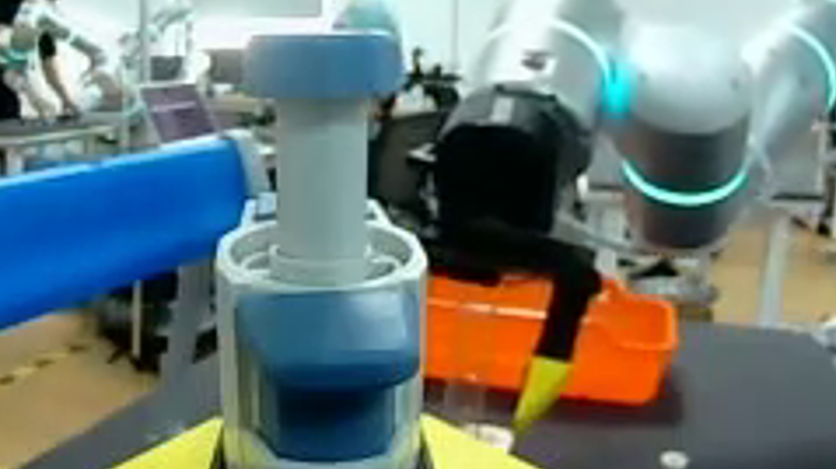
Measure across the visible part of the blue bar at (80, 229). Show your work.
Real span: about 6.6 cm
Edges: (64, 165), (97, 291)
Apparent span = sqrt((97 - 64)^2 + (291 - 165)^2) = 130 px
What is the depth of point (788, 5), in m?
4.581
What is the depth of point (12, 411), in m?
2.089
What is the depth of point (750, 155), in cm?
51.3
